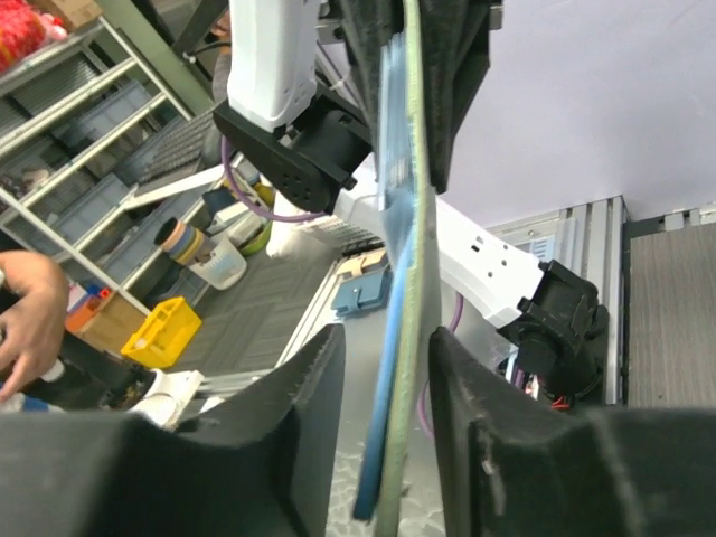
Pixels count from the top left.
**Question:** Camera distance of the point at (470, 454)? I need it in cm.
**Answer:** 5.9

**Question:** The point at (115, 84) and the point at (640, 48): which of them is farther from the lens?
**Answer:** point at (115, 84)

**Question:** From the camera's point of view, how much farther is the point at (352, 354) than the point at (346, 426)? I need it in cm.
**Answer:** 11.3

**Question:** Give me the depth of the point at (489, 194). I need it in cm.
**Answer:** 76.2

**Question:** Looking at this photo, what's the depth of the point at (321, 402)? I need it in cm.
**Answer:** 9.1

